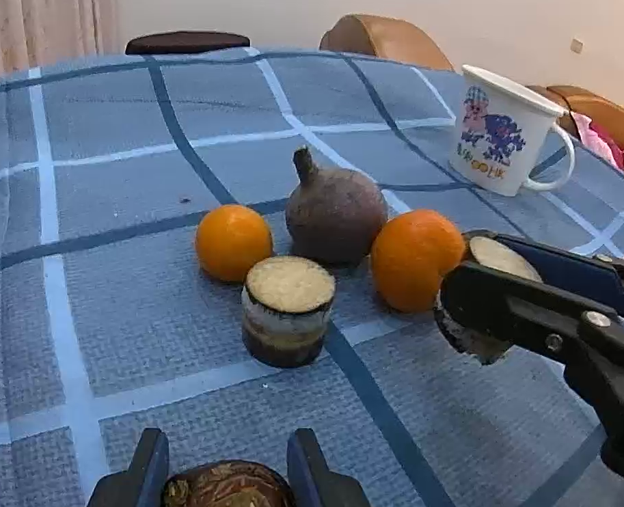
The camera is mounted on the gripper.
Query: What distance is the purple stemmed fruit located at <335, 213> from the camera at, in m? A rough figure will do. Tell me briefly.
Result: About 0.19 m.
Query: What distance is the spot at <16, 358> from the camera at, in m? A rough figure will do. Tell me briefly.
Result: About 0.13 m.
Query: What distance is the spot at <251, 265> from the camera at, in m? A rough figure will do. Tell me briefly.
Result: About 0.18 m.
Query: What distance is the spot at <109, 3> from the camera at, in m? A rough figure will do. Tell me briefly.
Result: About 1.87 m.
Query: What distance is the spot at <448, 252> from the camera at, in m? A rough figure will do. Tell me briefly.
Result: About 0.18 m.
